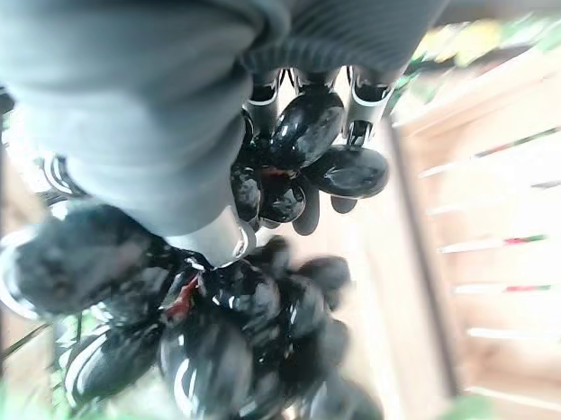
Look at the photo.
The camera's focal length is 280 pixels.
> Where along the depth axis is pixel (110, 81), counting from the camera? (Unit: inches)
1.5
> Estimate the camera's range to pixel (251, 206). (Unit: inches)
3.9
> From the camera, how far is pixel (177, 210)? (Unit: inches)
2.4
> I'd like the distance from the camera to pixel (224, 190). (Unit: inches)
2.5
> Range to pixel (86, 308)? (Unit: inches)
2.4
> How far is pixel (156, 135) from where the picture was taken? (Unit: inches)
1.8
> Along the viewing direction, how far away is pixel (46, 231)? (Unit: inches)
2.3
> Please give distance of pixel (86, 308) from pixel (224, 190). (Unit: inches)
1.6
